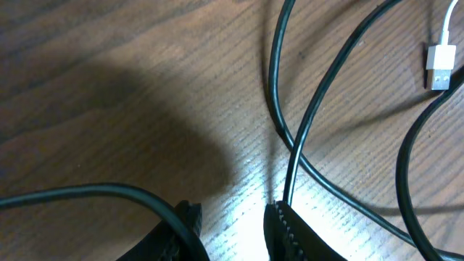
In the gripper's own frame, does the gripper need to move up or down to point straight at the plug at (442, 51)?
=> up
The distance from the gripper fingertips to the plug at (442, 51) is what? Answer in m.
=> 0.160 m
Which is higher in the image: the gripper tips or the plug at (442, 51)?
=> the plug at (442, 51)
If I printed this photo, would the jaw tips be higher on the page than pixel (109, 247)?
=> yes
